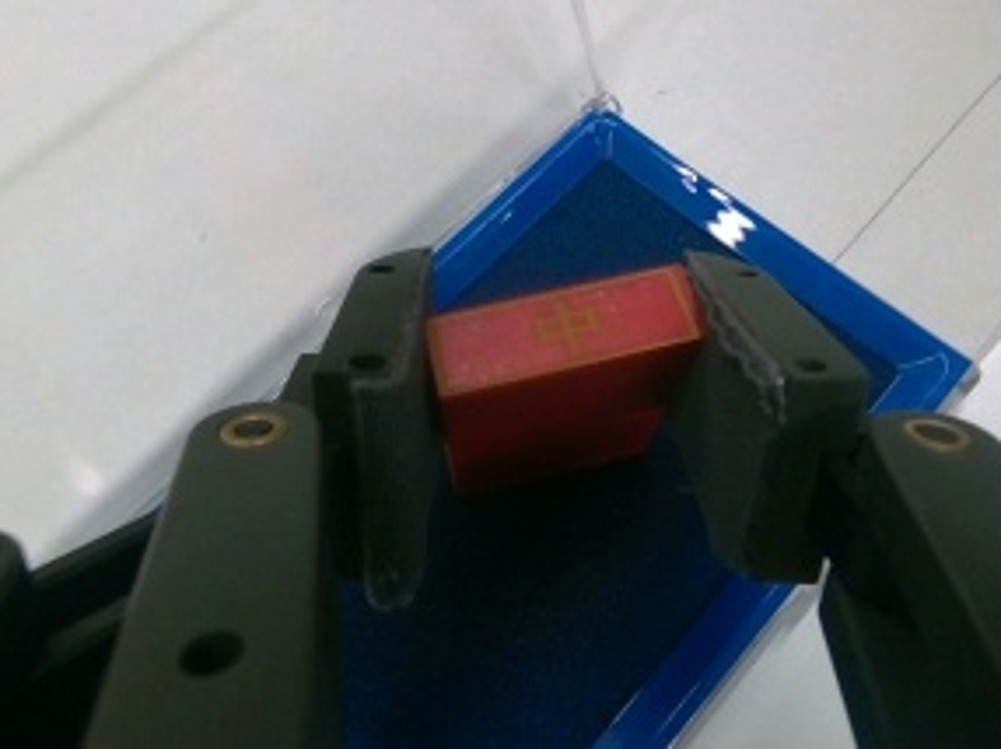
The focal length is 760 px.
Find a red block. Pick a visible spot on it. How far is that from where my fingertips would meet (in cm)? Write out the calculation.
Where the fingertips would meet: pixel (537, 355), depth ≈ 10.8 cm
Red block: pixel (565, 372), depth ≈ 8.2 cm
Forward = object depth - fingertip depth = 8.2 - 10.8 = -2.6 cm
Right of the fingertips ≈ 0.2 cm
Down from the fingertips ≈ 0.3 cm
Straight-line distance = √(forward² + right² + down²) = √((-2.6)² + 0.2² + 0.3²) = 2.6 cm
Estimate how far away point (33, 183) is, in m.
0.169
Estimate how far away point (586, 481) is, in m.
0.123
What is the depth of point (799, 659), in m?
0.124
